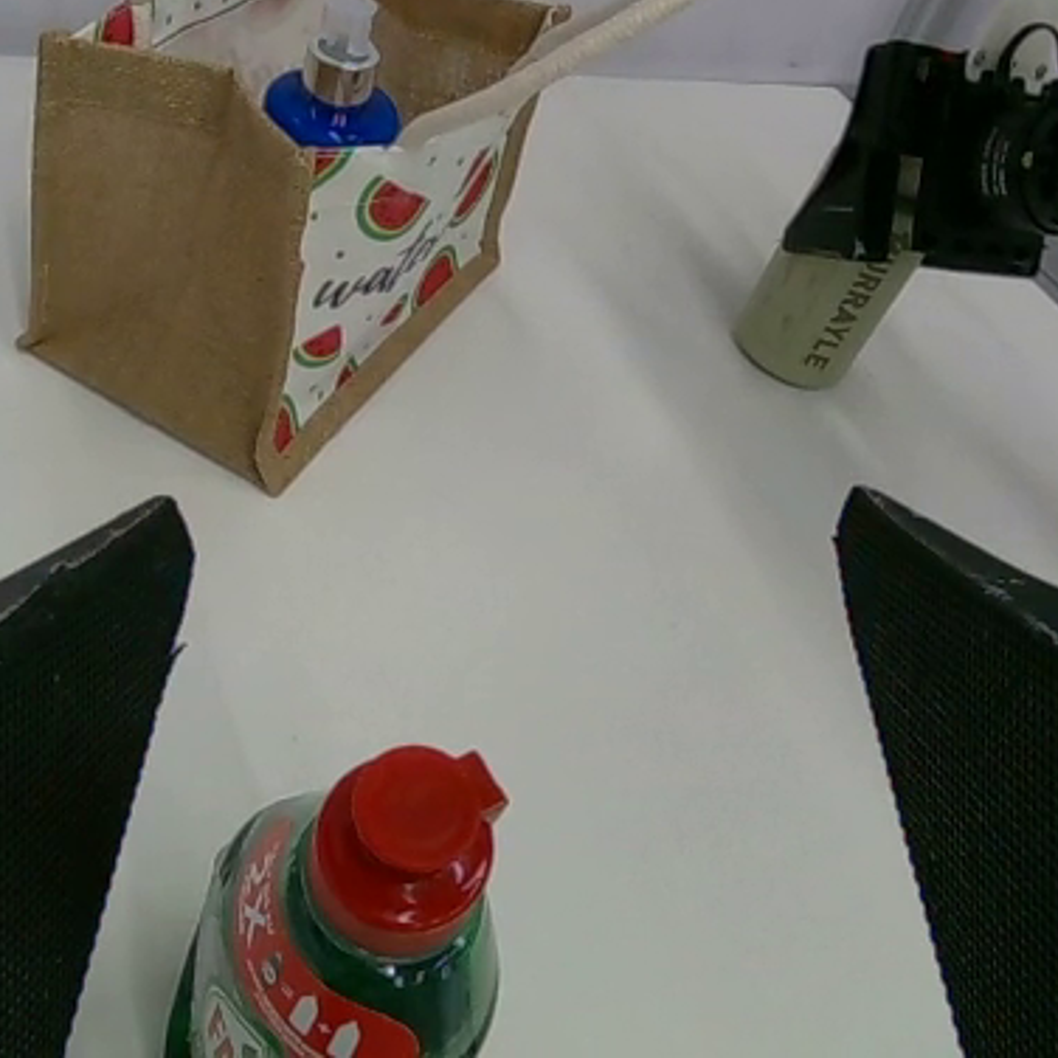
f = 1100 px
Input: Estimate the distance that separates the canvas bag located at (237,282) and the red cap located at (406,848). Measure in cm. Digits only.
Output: 28.9
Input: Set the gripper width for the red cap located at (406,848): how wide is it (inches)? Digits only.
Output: 1.2
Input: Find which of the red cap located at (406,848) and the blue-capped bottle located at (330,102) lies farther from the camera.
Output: blue-capped bottle
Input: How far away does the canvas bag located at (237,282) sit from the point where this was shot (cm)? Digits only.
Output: 42.0
